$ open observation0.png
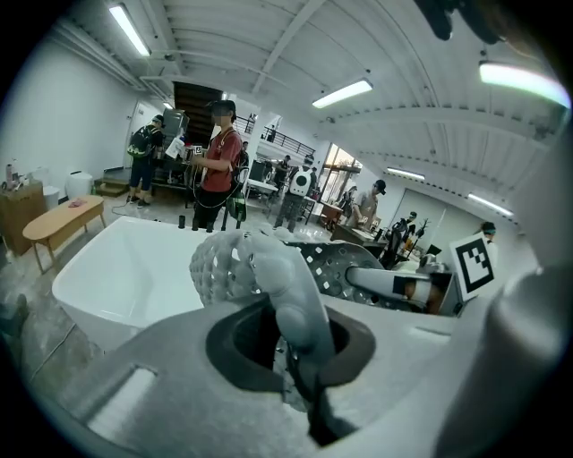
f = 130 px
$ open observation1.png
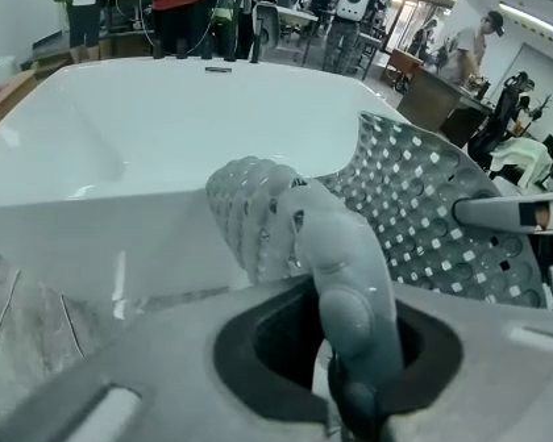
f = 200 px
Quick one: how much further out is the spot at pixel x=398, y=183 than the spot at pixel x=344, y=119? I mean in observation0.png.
around 192 cm
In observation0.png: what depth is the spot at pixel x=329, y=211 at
around 415 cm
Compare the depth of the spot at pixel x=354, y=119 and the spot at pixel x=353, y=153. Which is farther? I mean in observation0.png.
the spot at pixel x=353, y=153
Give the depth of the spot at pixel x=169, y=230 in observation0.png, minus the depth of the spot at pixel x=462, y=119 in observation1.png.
-36 cm
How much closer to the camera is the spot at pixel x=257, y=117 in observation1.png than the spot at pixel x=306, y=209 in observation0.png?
312 cm
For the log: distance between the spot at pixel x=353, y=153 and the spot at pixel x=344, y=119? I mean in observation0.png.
around 172 cm
